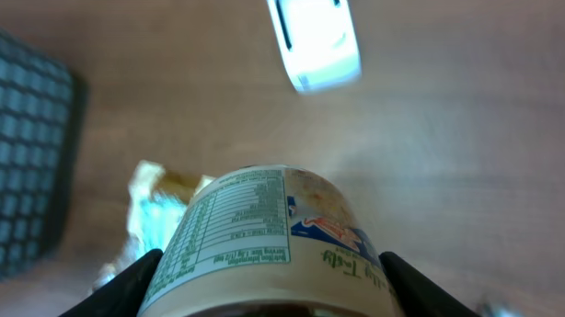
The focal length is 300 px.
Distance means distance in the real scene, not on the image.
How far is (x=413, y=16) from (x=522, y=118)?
181mm

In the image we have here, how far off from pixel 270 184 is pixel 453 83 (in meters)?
0.36

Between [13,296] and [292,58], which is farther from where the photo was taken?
[13,296]

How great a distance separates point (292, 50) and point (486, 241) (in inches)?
12.42

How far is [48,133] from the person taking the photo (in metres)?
0.45

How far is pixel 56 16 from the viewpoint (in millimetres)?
573

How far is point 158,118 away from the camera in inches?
18.88

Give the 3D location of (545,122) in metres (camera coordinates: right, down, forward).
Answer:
(0.298, -0.041, 0.336)

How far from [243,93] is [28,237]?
1.292ft

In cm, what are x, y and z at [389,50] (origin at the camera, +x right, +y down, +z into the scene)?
(14.2, -14.2, 39.2)

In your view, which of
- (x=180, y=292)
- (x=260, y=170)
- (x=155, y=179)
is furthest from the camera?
(x=155, y=179)

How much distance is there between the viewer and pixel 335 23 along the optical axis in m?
0.34

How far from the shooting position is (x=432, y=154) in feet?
1.20

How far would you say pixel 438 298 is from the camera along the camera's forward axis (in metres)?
0.07

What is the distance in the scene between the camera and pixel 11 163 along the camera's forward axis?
40.7 cm

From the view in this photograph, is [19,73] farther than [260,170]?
Yes

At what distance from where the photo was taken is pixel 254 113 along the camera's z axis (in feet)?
1.43

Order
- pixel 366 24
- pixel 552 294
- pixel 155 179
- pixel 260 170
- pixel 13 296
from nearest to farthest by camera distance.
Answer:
pixel 260 170, pixel 552 294, pixel 366 24, pixel 155 179, pixel 13 296

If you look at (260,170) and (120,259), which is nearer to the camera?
(260,170)

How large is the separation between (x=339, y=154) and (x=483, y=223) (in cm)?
18.4

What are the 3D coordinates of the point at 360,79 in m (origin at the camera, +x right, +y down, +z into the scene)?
(0.104, -0.106, 0.399)

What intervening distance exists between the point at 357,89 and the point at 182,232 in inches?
14.09

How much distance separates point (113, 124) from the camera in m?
0.50
